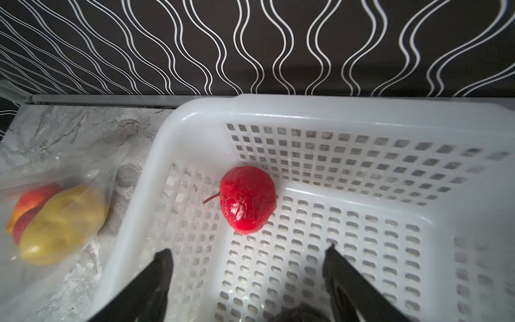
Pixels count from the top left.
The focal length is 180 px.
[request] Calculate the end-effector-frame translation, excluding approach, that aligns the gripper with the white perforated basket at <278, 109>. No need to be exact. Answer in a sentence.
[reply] Jog 1 in right and 2 in up.
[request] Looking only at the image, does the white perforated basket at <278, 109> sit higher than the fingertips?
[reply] Yes.
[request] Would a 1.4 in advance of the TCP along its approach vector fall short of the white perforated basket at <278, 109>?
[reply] yes
